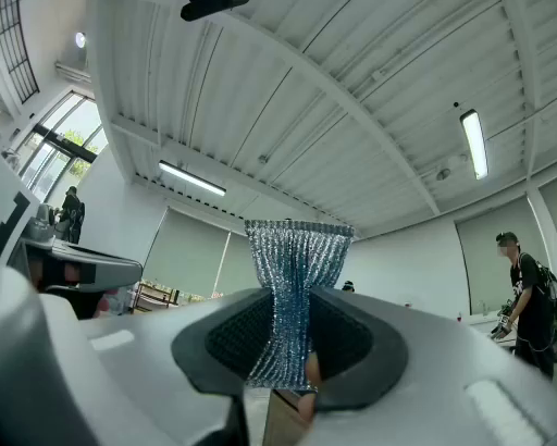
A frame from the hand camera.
Give me the range from the camera to the spot at pixel <392, 164>. Report lengths in m.

1.84

what depth is the spot at pixel <172, 267> at
Report lengths in m.

3.48

Do you think the spot at pixel <197, 280> or the spot at pixel <382, 132> is closer to the camera?

spot at pixel <382, 132>

How far is the spot at pixel <418, 249> from me, looking through this camera (m)?

2.60

If I'm looking through this camera, how far away is the spot at pixel <306, 106> (m)?

1.40

Distance between the spot at pixel <392, 164> and the spot at pixel <306, 106> please
Report lengths in m.

1.41

Find the depth of the spot at pixel <406, 87>. Report lengths in m.

0.95

